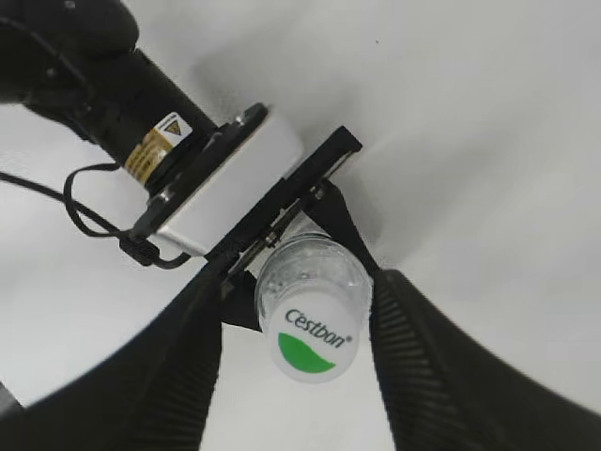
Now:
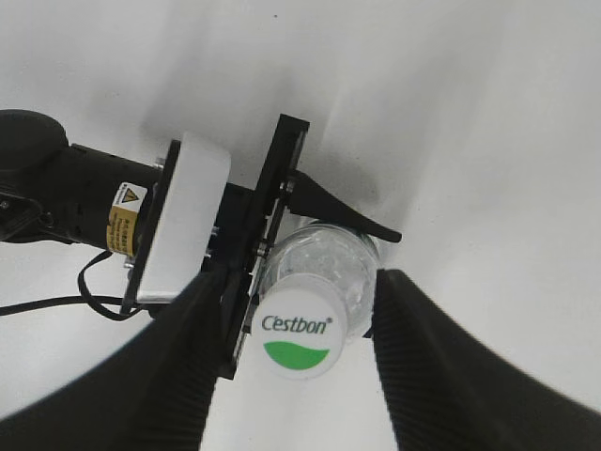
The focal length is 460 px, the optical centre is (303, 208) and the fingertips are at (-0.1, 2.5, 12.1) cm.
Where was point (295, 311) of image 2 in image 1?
[321, 317]
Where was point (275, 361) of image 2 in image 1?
[282, 353]
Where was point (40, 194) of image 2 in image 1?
[90, 82]
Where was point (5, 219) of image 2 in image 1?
[45, 86]
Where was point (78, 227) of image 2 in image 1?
[107, 131]
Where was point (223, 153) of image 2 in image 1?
[300, 143]
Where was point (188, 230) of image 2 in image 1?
[236, 194]
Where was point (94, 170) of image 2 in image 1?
[149, 85]
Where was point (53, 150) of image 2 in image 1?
[122, 48]
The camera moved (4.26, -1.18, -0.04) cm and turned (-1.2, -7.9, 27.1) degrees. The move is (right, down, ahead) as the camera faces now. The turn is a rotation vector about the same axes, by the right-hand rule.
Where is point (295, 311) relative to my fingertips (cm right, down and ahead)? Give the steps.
Same point in image 1: (321, 317)
Lens distortion: small
Without the rotation = (321, 317) rotated by (1.2, 7.9, -27.1) degrees = (429, 274)
Parallax in x = 429 - 295 = 134 px
Pixels from centre = 429 - 303 = 126 px
Depth = (focal length * move right - pixels from centre * move ahead) / parallax = (460 * 4.26 - 126 * (-0.04)) / 134 = (1959.6 - (-5.04)) / 134 = 1964.64 / 134 = 14.7 cm
Right of the camera = (x - centre x) * depth / focal length = (295 - 303) * 14.7 / 460 = -0.3 cm
Down from the camera = (y - centre y) * depth / focal length = (311 - 208) * 14.7 / 460 = 3.3 cm
Offset = (right, down, depth) - fingertips = (-0.3, 3.3, 14.7) - (-0.1, 2.5, 12.1) = (-0.2, 0.8, 2.6) cm
Between the fingers? no
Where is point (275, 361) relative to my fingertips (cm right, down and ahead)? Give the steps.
Same point in image 1: (282, 353)
Lens distortion: small
Without the rotation = (282, 353) rotated by (1.2, 7.9, -27.1) degrees = (410, 323)
Parallax in x = 410 - 275 = 135 px
Pixels from centre = 410 - 303 = 107 px
Depth = (focal length * move right - pixels from centre * move ahead) / parallax = (460 * 4.26 - 107 * (-0.04)) / 135 = (1959.6 - (-4.28)) / 135 = 1963.88 / 135 = 14.5 cm
Right of the camera = (x - centre x) * depth / focal length = (275 - 303) * 14.5 / 460 = -0.9 cm
Down from the camera = (y - centre y) * depth / focal length = (361 - 208) * 14.5 / 460 = 4.8 cm
Offset = (right, down, depth) - fingertips = (-0.9, 4.8, 14.5) - (-0.1, 2.5, 12.1) = (-0.8, 2.3, 2.4) cm
Between the fingers? no
